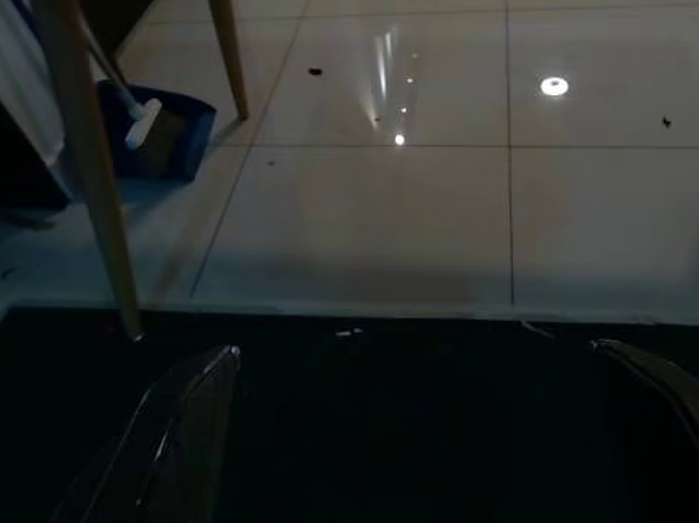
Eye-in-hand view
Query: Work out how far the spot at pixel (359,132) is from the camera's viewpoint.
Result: 135.0 cm
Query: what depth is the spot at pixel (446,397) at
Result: 90.2 cm
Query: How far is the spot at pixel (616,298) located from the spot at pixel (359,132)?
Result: 65.7 cm
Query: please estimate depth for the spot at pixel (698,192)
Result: 110.3 cm
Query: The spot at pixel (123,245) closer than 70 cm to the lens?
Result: no
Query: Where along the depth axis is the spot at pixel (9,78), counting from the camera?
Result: 115.8 cm
